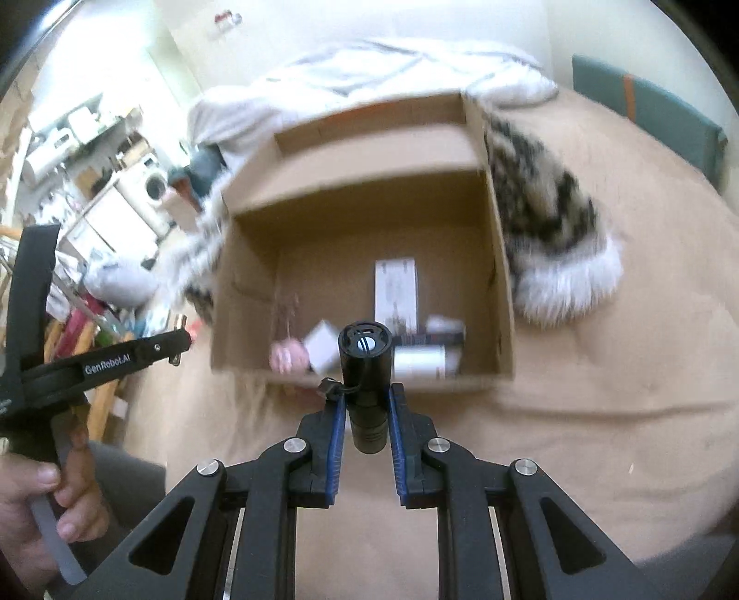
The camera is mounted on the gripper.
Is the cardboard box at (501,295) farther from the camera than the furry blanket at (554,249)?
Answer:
nope
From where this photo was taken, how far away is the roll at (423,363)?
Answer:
roughly 24.5 cm
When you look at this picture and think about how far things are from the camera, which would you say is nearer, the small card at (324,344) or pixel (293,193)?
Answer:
pixel (293,193)
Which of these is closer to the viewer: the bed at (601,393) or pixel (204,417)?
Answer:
the bed at (601,393)
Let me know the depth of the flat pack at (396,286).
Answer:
roughly 29.0 cm
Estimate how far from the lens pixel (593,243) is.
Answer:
roughly 22.5 cm
